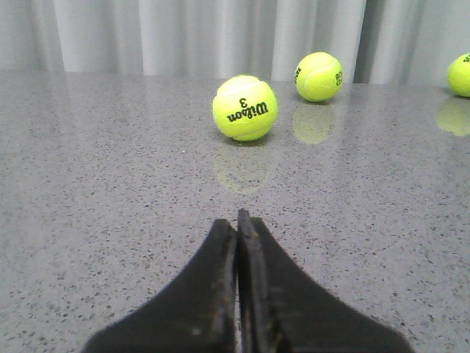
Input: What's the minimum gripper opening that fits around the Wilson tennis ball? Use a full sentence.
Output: The breadth of the Wilson tennis ball is about 66mm.
